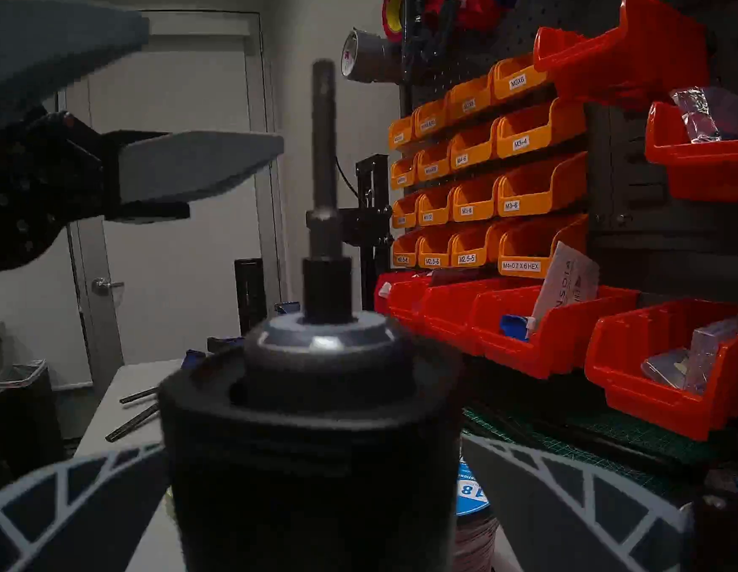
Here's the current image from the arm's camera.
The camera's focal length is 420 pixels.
The spot at pixel (86, 485) lies at roughly 68 millimetres from the camera.
The segment joining the spot at pixel (86, 485) and the spot at pixel (466, 140) has a length of 667 millimetres.
Looking at the spot at pixel (44, 35) and the spot at pixel (462, 182), the camera sits closer to the spot at pixel (44, 35).
The distance between the camera and the spot at pixel (84, 58) comes out to 68 millimetres.
